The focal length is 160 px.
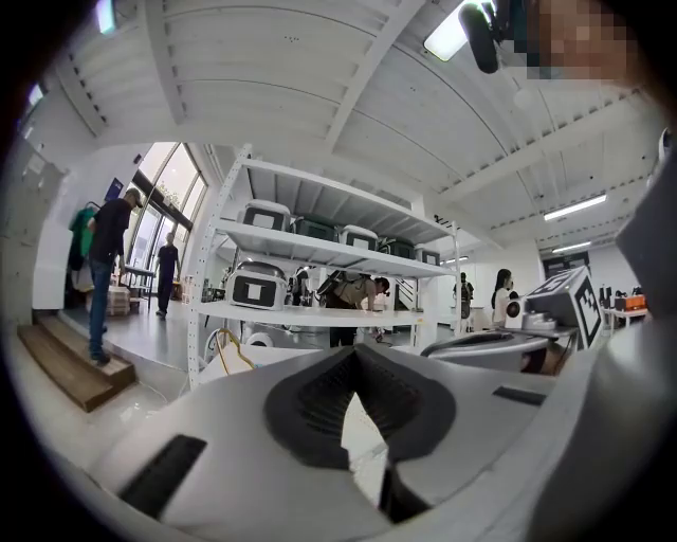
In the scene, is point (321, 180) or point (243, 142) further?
point (243, 142)

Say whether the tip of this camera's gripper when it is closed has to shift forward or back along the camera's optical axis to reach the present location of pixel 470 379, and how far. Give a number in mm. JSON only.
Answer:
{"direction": "back", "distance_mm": 58}

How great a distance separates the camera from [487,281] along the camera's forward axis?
3717 mm

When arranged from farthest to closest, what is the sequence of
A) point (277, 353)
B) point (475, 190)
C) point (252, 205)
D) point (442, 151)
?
1. point (475, 190)
2. point (442, 151)
3. point (277, 353)
4. point (252, 205)

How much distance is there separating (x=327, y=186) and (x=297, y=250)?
45.9 centimetres

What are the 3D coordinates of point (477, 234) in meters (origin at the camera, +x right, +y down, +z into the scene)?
(2.785, -0.720, 2.816)

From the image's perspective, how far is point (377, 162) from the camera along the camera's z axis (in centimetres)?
184.7

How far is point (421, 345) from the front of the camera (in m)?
1.565

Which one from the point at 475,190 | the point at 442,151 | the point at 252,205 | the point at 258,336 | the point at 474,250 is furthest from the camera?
the point at 474,250

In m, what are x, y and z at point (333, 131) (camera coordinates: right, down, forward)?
(-0.133, -1.348, 1.289)

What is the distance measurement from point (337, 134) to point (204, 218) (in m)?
5.198

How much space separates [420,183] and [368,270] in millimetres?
1692

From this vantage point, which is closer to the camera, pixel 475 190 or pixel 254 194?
pixel 254 194

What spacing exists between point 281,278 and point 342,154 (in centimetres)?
166.5

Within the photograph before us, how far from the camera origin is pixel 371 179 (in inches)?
71.30

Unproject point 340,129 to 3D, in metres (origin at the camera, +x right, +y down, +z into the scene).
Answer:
(-0.069, -1.334, 1.249)

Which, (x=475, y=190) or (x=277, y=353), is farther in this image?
(x=475, y=190)

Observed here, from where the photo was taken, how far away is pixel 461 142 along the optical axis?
128.3 cm

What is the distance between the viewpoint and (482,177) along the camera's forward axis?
157.4 centimetres

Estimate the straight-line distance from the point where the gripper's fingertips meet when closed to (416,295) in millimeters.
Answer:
1914

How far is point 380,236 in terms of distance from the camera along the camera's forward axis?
170.6cm

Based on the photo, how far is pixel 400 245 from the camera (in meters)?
1.213

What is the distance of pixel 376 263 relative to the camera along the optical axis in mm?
1125

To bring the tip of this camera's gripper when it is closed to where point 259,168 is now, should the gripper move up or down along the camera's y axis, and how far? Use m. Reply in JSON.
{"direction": "up", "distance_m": 0.637}

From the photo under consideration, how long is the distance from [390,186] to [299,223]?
1503mm

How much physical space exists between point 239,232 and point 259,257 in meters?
0.576

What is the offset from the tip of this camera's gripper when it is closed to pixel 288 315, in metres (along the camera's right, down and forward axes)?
(-0.296, 0.181, 0.625)
